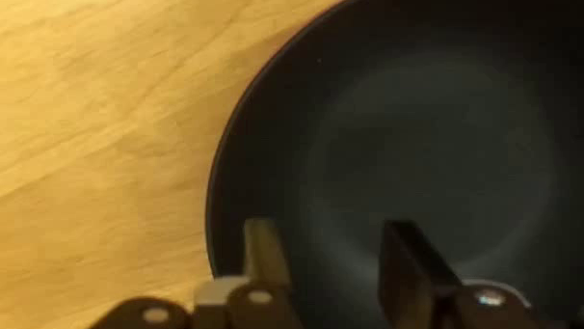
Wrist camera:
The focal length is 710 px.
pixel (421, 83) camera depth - 308 mm
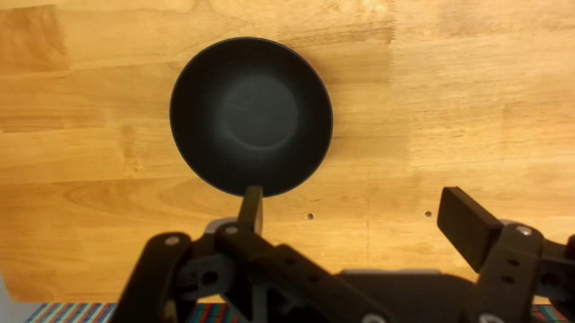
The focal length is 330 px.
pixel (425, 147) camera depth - 421 mm
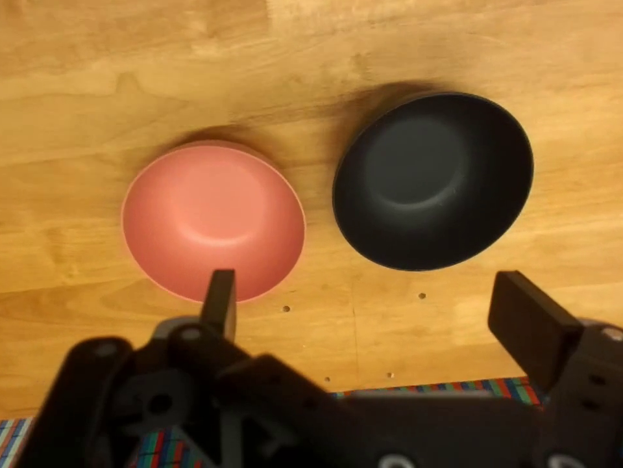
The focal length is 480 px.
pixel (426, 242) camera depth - 490 mm
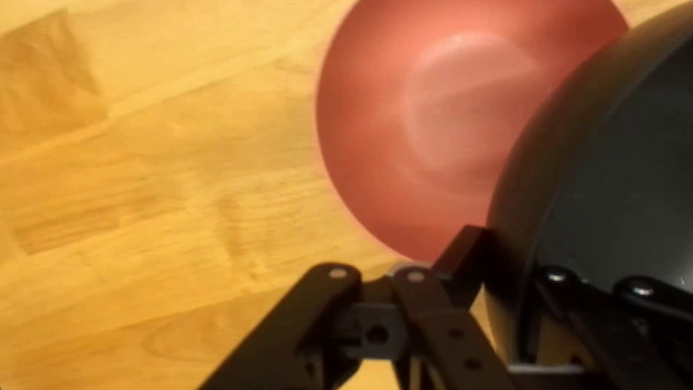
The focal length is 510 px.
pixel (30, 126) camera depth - 401 mm
